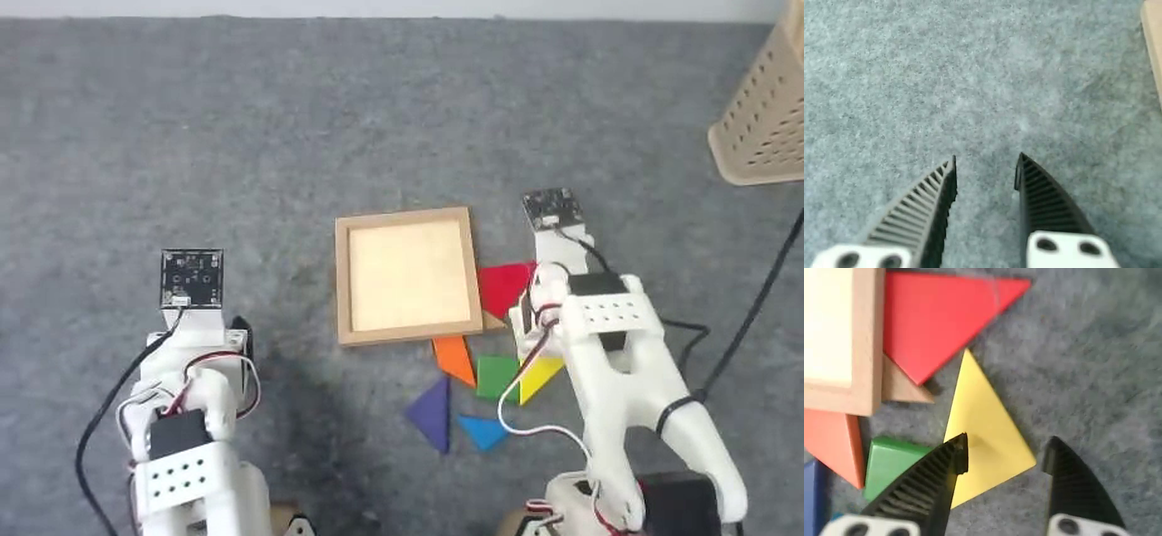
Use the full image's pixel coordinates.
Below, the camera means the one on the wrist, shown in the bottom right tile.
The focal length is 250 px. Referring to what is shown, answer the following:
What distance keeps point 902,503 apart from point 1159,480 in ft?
0.448

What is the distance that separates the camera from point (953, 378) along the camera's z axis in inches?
5.03

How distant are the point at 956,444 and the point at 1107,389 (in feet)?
0.259

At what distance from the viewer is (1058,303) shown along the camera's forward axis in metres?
0.115

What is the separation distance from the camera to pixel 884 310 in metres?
0.115

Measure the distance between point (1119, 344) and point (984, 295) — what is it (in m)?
0.067

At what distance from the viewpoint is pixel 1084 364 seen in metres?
0.123

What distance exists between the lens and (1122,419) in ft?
0.429

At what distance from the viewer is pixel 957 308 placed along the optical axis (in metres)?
0.113

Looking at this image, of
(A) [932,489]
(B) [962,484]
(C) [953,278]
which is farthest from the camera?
(B) [962,484]

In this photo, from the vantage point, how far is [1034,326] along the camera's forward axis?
0.119 metres

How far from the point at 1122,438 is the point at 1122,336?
5.3 cm

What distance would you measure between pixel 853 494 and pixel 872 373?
7.8 centimetres

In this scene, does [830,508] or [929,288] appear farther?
[830,508]

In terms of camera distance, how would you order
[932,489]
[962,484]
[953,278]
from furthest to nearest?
[962,484] > [953,278] > [932,489]

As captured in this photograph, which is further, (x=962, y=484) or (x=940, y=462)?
(x=962, y=484)

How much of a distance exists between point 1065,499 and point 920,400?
0.249 ft

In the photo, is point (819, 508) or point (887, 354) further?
point (819, 508)

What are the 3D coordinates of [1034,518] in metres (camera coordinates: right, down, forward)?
(0.031, 0.069, 0.147)

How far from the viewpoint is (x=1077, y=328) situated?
11.8cm

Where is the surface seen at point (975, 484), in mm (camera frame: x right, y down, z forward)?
(-3, 47, 139)

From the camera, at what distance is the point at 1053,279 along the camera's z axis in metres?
0.112

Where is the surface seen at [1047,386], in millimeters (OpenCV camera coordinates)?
(33, -6, 127)
